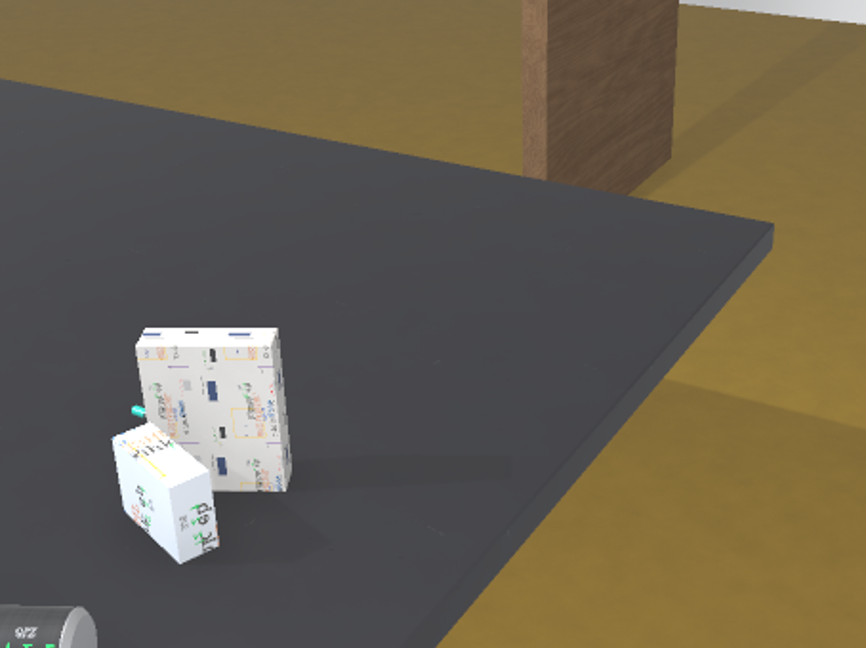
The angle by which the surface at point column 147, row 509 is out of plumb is 0 deg.
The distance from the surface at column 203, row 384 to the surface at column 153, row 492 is 7.8 cm.
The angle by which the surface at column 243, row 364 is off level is 90 deg.
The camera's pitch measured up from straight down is 62 deg.
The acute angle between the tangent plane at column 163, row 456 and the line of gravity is 90 deg.
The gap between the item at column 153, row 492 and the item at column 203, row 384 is 0.4 cm.
